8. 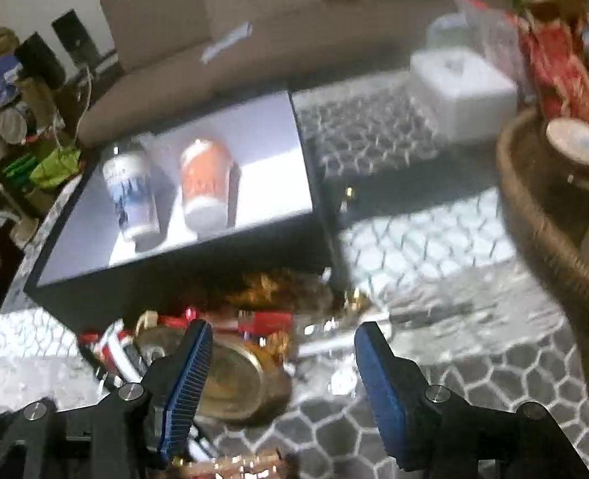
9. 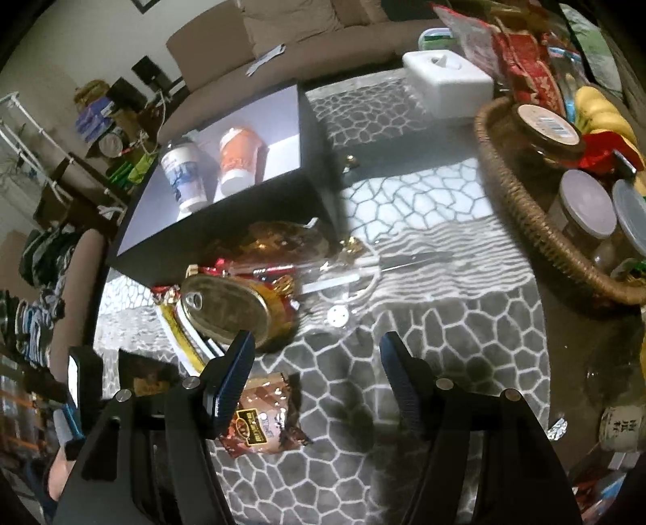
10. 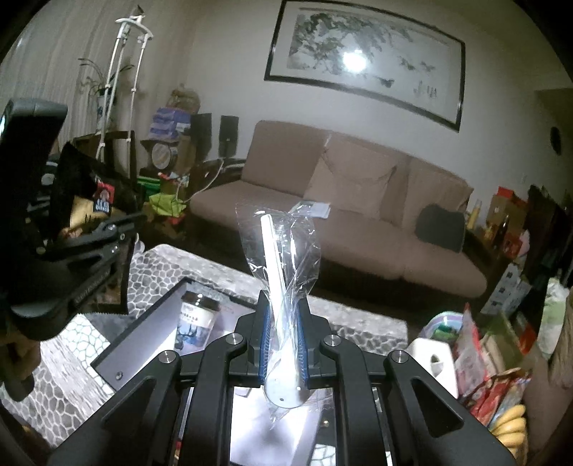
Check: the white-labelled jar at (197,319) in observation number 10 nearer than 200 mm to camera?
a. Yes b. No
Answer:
b. No
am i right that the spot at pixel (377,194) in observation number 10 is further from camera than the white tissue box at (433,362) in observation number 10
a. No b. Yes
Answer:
b. Yes
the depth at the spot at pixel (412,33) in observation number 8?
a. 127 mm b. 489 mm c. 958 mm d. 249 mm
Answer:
c. 958 mm
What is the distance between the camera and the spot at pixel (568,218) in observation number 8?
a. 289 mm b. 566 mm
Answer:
a. 289 mm
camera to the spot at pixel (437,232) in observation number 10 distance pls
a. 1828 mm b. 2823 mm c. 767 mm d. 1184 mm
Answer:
d. 1184 mm
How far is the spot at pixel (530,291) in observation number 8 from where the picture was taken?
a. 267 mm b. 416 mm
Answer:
a. 267 mm
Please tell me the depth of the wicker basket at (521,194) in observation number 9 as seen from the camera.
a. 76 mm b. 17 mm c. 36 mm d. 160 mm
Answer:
d. 160 mm
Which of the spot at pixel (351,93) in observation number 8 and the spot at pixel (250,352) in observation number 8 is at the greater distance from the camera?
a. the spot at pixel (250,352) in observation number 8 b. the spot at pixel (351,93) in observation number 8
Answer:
b. the spot at pixel (351,93) in observation number 8
